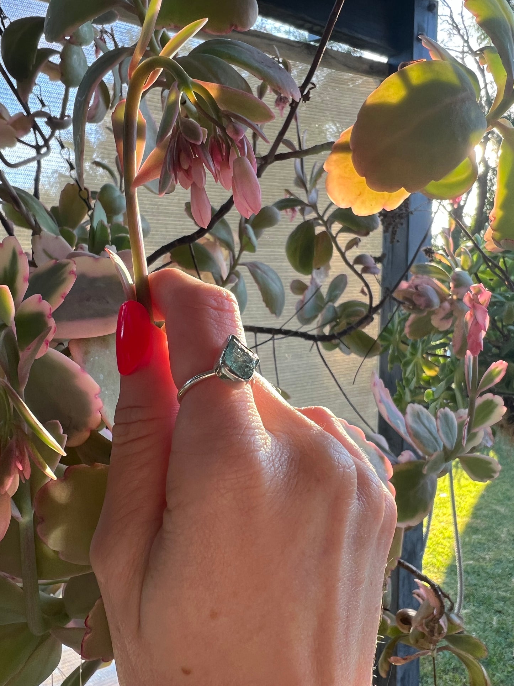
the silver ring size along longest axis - 2.2 centimetres
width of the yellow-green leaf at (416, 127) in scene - 3.8 centimetres
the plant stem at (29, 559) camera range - 21.0 centimetres
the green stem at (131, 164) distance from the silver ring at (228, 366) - 5.4 centimetres
